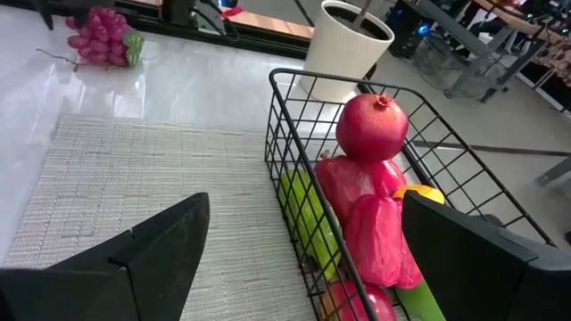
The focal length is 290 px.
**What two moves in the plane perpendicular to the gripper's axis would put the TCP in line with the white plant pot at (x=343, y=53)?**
7.9 centimeters to the right, 5.1 centimeters up

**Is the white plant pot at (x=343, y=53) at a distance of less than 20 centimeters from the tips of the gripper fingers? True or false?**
false

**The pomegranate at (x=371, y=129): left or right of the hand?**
right

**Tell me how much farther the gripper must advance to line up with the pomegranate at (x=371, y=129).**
20.1 centimeters

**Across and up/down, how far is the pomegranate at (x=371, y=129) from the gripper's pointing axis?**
8.0 centimeters to the right, 2.2 centimeters down

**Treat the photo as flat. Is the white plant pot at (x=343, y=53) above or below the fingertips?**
above

